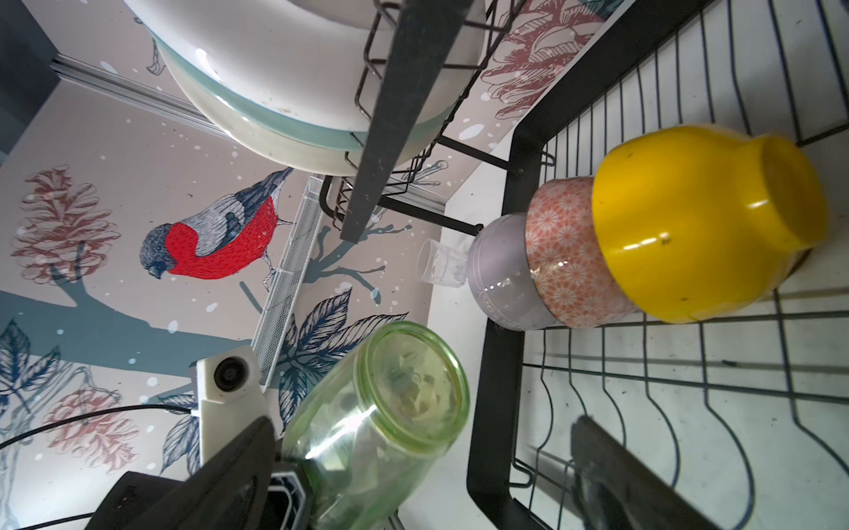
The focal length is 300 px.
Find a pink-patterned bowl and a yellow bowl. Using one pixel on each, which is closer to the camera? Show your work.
Pink-patterned bowl: pixel (582, 295), depth ≈ 20.0 cm
Yellow bowl: pixel (709, 203), depth ≈ 13.6 cm
Comparison: 13.6 < 20.0
Closer: yellow bowl
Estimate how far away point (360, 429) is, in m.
0.138
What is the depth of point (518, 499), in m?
0.311
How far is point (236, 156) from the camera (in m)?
0.758
